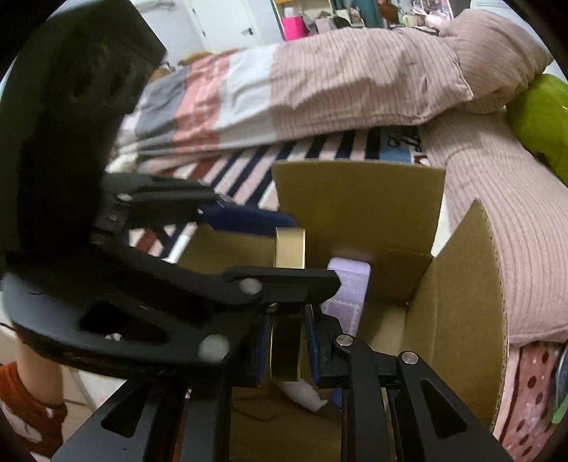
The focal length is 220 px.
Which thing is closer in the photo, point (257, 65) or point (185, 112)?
point (257, 65)

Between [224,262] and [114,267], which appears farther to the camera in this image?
[224,262]

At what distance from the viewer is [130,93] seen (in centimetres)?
6.6

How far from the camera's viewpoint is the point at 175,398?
0.156 feet

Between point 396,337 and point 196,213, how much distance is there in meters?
0.231

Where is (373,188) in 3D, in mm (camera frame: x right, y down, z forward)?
(64, -38, 143)

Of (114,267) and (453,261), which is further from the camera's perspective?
(453,261)

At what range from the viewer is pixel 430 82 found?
0.763 feet

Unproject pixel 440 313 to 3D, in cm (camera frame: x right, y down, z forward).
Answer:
(10.4, 4.7, 11.1)

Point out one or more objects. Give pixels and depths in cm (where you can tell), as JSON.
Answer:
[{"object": "lilac carton", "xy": [350, 284], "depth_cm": 17.6}, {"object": "open cardboard box", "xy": [359, 203], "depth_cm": 15.5}, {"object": "green plush cushion", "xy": [540, 117]}, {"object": "pink ribbed duvet", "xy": [355, 82], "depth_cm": 31.6}, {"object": "gold tape roll", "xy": [289, 249], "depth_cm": 12.9}]

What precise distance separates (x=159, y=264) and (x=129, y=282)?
0.015 m

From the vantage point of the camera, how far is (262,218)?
13.6 cm

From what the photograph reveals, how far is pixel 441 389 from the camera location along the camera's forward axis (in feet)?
0.144

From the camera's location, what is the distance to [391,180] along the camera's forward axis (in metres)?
0.133

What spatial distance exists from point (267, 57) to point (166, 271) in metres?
0.632

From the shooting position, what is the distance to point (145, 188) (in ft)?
0.339

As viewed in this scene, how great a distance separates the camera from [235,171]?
496 millimetres

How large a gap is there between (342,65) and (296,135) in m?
0.197
